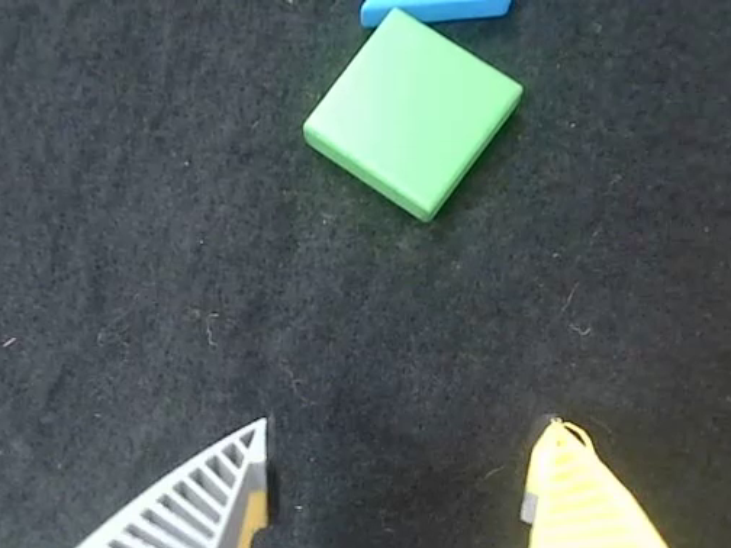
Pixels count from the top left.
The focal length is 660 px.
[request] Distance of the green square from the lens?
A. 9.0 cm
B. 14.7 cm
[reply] B. 14.7 cm
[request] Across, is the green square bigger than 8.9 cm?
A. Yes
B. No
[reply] B. No
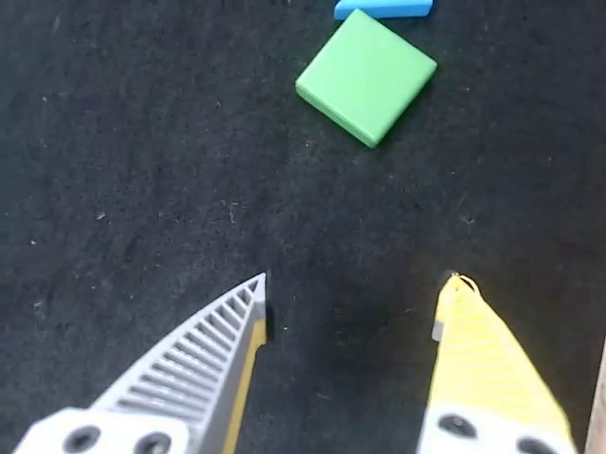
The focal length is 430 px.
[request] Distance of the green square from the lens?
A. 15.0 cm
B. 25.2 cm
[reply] A. 15.0 cm
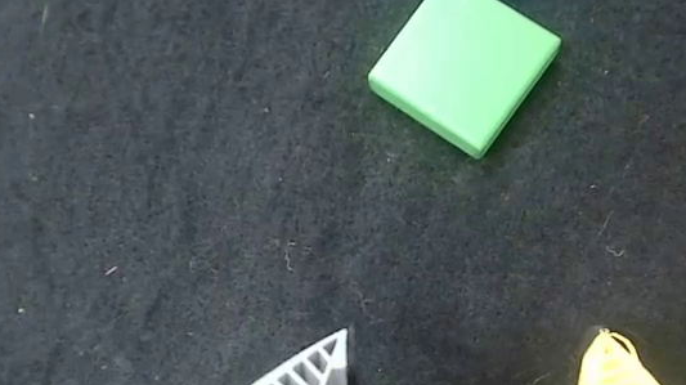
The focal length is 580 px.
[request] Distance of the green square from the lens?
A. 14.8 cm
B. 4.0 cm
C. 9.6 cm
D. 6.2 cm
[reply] A. 14.8 cm
